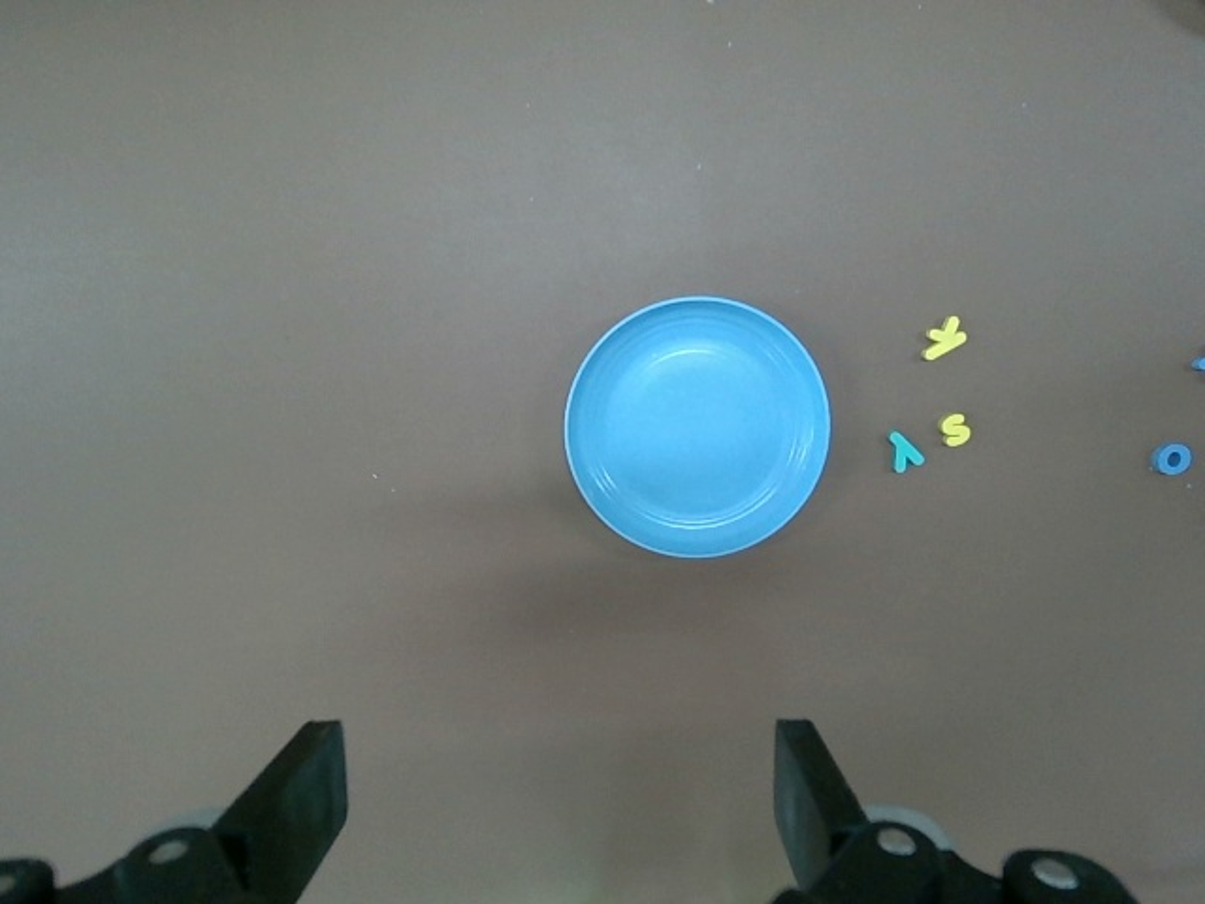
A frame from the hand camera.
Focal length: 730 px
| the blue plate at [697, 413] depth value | 56.0 centimetres |
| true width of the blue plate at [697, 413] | 19.6 centimetres |
